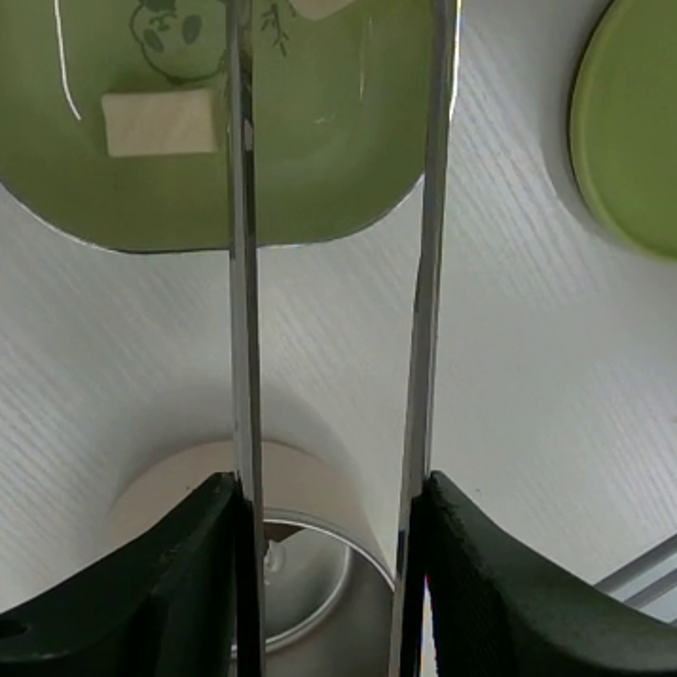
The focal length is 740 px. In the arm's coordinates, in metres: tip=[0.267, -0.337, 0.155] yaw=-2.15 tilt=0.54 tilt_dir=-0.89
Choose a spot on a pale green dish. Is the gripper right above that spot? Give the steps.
Pale green dish: at (61, 23)
Where the gripper would land: (264, 319)
Error right in the picture ≈ -0.059 m
Error up in the picture ≈ 0.100 m
Picture right, in the arm's axes = (cos(yaw), sin(yaw)) = (cos(-2.15), sin(-2.15)) = (-0.547, -0.837)
Picture up, in the arm's axes = (-sin(yaw), cos(yaw)) = (0.837, -0.547)
Move = error right * picture right + error up * picture up = -0.059 * (-0.547, -0.837) + 0.100 * (0.837, -0.547) = (0.116, -0.005) m
New position = tip + move = (0.267, -0.337) + (0.116, -0.005) = (0.383, -0.342) m
Length of the move = sqrt(0.116^2 + (-0.005)^2) = 0.116 m
Lined up (within 0.02 m)? 0.116 >= 0.02, so no
